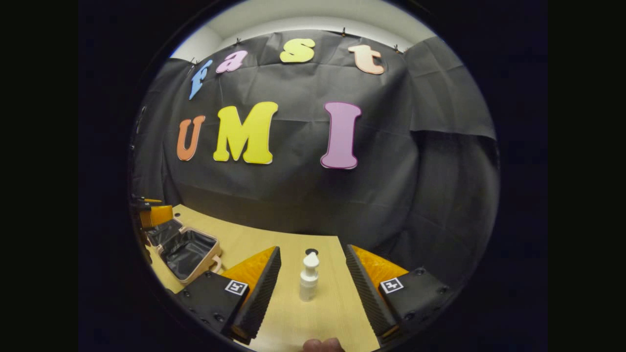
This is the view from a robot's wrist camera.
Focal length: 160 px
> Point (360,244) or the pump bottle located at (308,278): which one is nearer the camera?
the pump bottle located at (308,278)
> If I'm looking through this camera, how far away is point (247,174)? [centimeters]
73.6 centimeters
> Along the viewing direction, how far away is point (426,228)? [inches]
24.8 inches
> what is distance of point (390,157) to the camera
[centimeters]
68.6 centimeters
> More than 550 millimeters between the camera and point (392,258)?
yes
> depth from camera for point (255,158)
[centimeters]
70.9 centimeters
